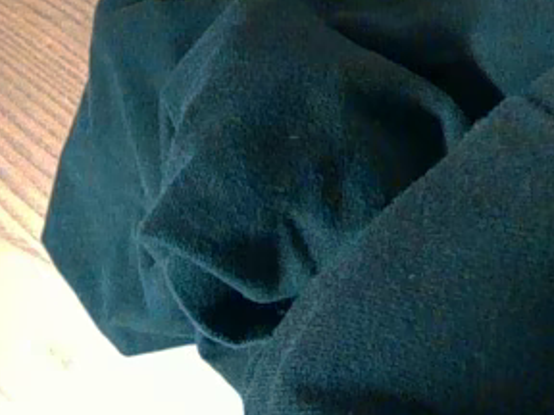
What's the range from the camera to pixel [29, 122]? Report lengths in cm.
It's roughly 24 cm from the lens.

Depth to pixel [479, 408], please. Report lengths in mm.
I'd say 89 mm.

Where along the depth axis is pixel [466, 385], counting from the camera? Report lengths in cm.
Roughly 9 cm.

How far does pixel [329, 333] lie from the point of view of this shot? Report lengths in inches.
Roughly 4 in from the viewpoint.

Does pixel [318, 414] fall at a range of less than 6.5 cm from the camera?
No.

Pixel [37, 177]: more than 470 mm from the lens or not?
No.

